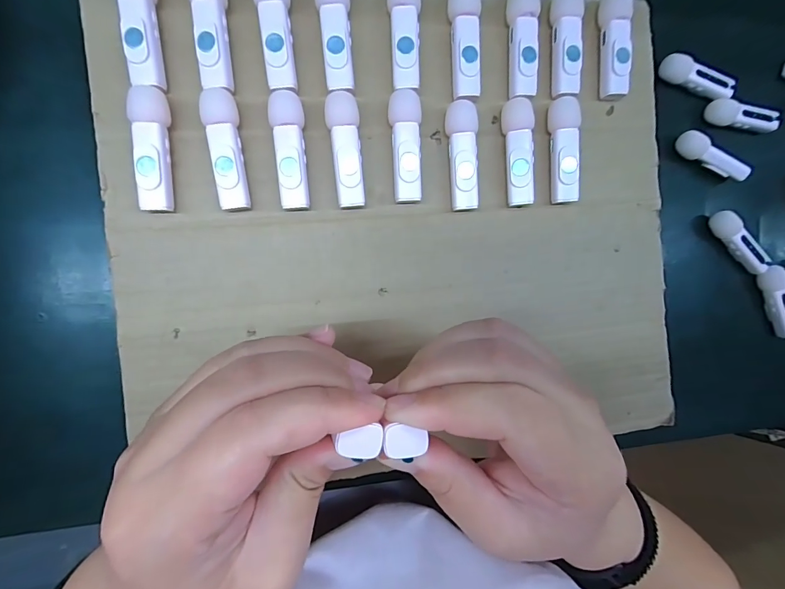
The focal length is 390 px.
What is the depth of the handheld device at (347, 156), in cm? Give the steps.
Opposite edges: (339, 90), (352, 207)
Physical size ~ 7.0 cm
Apparent size = sqrt((352 - 339)**2 + (207 - 90)**2) = 118 px
Depth = focal length * physical size / apparent size = 390 * 7.0 / 118 = 23.1 cm
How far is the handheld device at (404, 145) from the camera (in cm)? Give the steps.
Opposite edges: (404, 88), (404, 203)
Physical size ~ 6.9 cm
Apparent size = 203 - 88 = 115 px
Depth = focal length * physical size / apparent size = 390 * 6.9 / 115 = 23.4 cm
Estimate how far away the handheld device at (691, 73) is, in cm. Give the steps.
Opposite edges: (661, 61), (734, 92)
Physical size ~ 6.3 cm
Apparent size = sqrt((734 - 661)**2 + (92 - 61)**2) = 79 px
Depth = focal length * physical size / apparent size = 390 * 6.3 / 79 = 31.1 cm
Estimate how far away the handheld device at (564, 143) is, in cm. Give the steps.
Opposite edges: (563, 96), (563, 203)
Physical size ~ 6.9 cm
Apparent size = 203 - 96 = 107 px
Depth = focal length * physical size / apparent size = 390 * 6.9 / 107 = 25.1 cm
